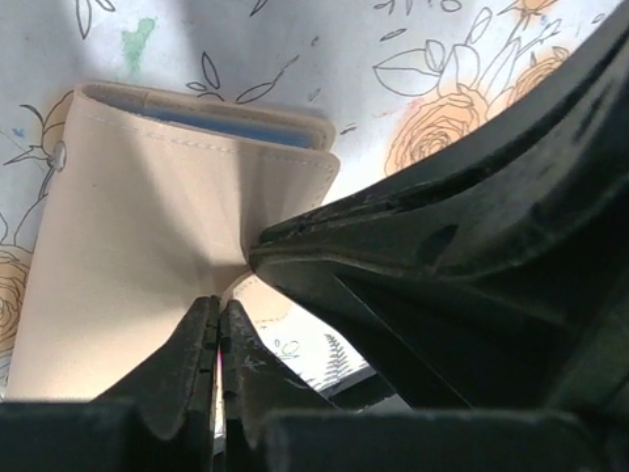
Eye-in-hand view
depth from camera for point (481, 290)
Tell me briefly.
Depth: 8.1cm.
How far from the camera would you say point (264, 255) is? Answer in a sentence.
It's roughly 14.2cm from the lens.
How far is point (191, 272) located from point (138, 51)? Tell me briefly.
Roughly 5.5cm.
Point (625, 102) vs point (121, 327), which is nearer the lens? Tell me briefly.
Going with point (625, 102).
